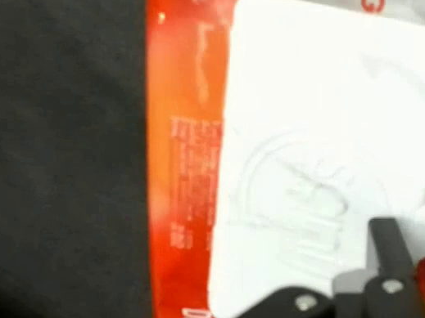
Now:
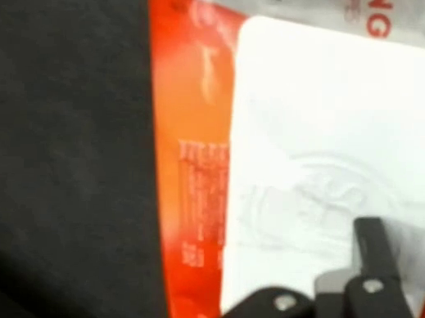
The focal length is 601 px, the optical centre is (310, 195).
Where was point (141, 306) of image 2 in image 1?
[101, 308]
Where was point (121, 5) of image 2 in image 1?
[78, 0]
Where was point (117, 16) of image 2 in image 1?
[73, 11]
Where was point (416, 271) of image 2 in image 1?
hidden
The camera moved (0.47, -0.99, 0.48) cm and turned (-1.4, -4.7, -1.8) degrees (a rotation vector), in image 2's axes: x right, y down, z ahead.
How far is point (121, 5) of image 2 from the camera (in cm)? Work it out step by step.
Match in image 1: (78, 0)
Lens distortion: small
Corrected for the turn = (78, 0) rotated by (1.4, 4.7, 1.8) degrees = (138, -17)
Disparity in y = -17 - 5 = -22 px
Pixels from centre = -17 - 195 = -212 px
Depth = (focal length × move down - pixels from centre × move ahead) / disparity = (601 × (-0.99) - (-212) × 0.48) / (-22) = (-594.99 - (-101.76)) / (-22) = -493.23 / (-22) = 22.4 cm
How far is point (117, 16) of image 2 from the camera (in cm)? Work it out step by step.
Match in image 1: (73, 11)
Lens distortion: small
Corrected for the turn = (73, 11) rotated by (1.4, 4.7, 1.8) degrees = (133, -6)
Disparity in y = -6 - 16 = -22 px
Pixels from centre = -6 - 195 = -201 px
Depth = (focal length × move down - pixels from centre × move ahead) / disparity = (601 × (-0.99) - (-201) × 0.48) / (-22) = (-594.99 - (-96.48)) / (-22) = -498.51 / (-22) = 22.7 cm
